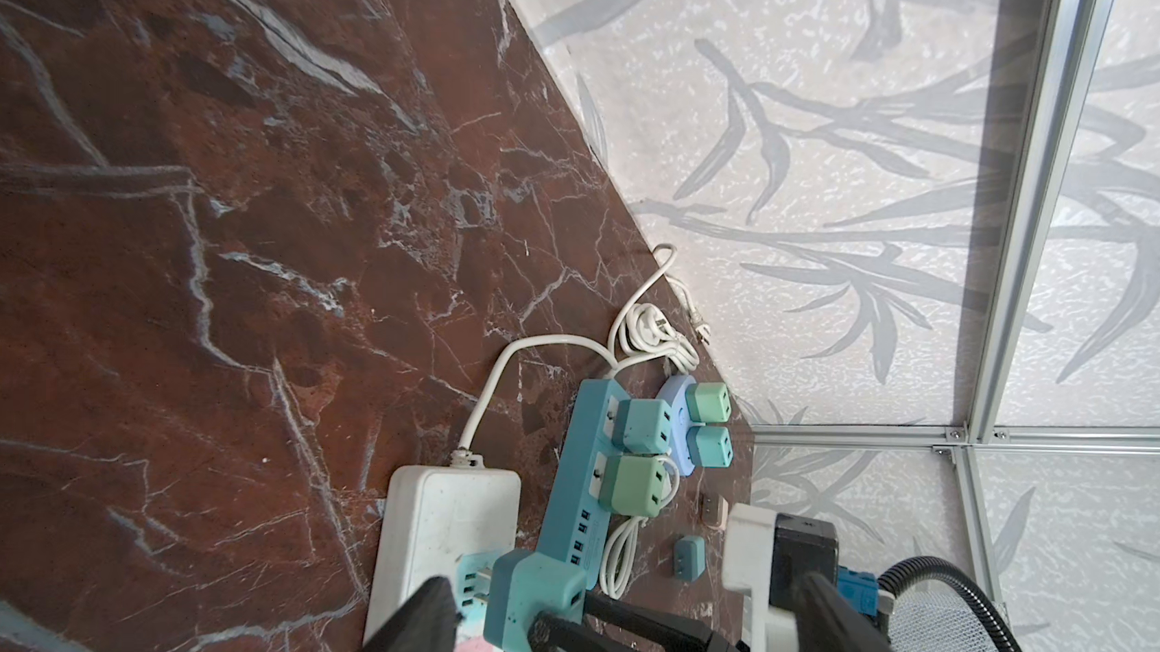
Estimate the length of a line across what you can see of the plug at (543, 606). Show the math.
Actual size: about 4.9 cm
Opposite edges: (488, 596), (582, 614)
Apparent size = sqrt((582 - 488)^2 + (614 - 596)^2) = 96 px
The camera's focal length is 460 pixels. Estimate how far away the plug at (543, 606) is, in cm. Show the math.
Distance from the camera = focal length * actual size / apparent size = 460 * 4.9 / 96 = 23.5 cm
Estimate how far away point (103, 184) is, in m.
0.171
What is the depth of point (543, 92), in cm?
41.4
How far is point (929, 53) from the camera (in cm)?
38.9
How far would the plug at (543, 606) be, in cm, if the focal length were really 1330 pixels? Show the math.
Distance from the camera = focal length * actual size / apparent size = 1330 * 4.9 / 96 = 67.9 cm
